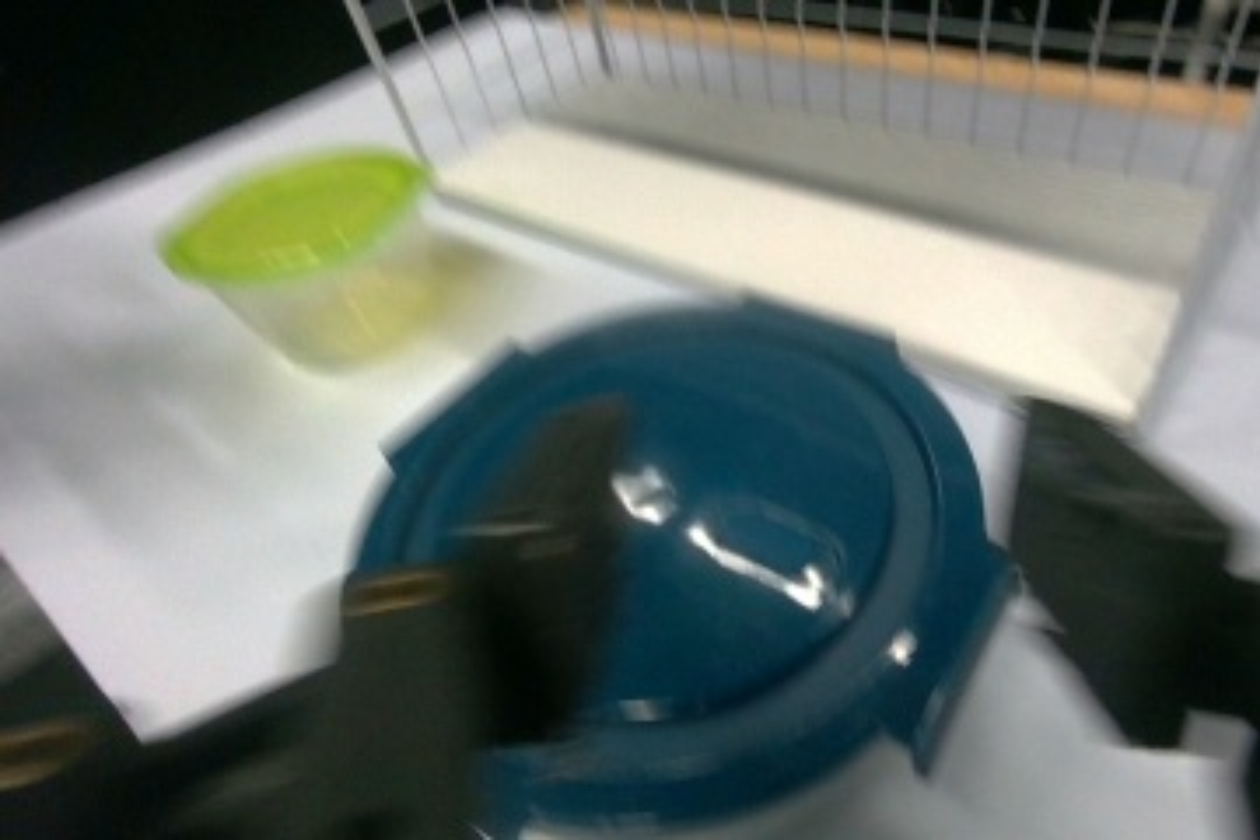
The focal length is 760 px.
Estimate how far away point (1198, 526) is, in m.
0.07
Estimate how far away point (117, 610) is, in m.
0.26
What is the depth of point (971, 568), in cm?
16.1
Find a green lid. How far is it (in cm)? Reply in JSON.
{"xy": [295, 218], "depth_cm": 32.4}
